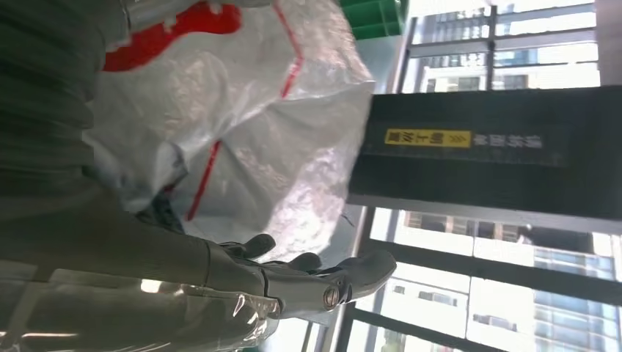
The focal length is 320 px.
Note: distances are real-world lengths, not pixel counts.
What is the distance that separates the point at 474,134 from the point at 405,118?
0.236 ft

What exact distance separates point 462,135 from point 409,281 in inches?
95.96

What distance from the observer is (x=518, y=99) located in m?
0.31

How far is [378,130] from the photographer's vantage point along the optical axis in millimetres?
357

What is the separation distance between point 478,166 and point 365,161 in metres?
0.11

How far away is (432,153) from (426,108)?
5.4 centimetres

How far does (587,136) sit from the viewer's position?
0.27 meters

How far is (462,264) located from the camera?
2.35 m

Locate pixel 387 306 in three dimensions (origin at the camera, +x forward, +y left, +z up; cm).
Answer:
(251.6, -62.1, -101.5)

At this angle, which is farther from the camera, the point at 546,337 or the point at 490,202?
the point at 546,337

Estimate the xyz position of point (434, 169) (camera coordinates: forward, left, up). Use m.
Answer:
(0.320, -0.127, 0.010)

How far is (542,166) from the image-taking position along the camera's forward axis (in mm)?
281

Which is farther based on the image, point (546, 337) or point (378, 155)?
point (546, 337)

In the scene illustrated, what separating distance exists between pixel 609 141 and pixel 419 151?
15.3cm

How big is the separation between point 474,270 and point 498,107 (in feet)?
7.69

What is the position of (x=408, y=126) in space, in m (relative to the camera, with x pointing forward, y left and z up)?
(0.344, -0.107, 0.058)

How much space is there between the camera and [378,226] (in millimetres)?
2675

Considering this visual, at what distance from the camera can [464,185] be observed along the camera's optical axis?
30.6cm

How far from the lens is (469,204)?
301 mm

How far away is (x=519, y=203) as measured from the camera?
28.3 centimetres

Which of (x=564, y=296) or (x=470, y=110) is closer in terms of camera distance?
(x=470, y=110)
